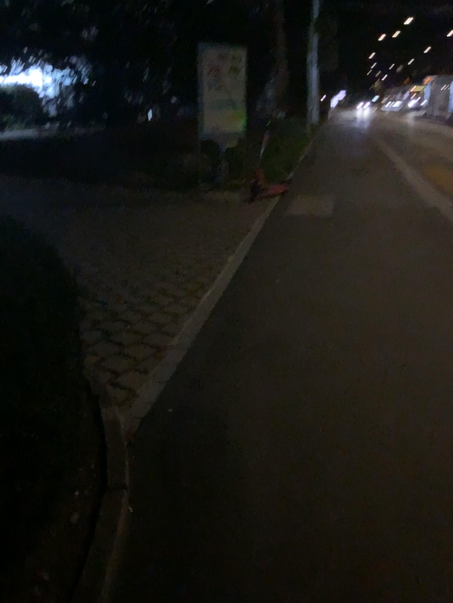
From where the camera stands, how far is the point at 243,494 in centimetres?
196

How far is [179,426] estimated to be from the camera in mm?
2396

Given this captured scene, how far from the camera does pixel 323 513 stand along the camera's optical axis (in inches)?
73.7

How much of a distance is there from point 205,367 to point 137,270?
75.5 inches

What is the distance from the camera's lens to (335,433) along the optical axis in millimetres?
2332

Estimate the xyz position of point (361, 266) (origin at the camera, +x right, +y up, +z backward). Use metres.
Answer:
(1.28, 0.27, -4.74)

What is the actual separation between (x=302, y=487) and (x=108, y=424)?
0.90 metres

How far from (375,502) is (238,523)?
0.54 meters

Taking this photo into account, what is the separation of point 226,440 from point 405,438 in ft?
2.69

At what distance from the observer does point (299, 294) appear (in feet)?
13.3

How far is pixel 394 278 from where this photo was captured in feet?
14.5

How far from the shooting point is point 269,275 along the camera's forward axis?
4531 millimetres

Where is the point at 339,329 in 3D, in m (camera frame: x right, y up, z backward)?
(0.78, -0.24, -3.42)

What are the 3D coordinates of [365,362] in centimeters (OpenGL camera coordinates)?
(83, -40, -297)

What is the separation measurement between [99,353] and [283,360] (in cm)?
111

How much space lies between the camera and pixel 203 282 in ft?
14.3

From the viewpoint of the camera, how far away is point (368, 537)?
5.80 feet

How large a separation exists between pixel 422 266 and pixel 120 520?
3.86m
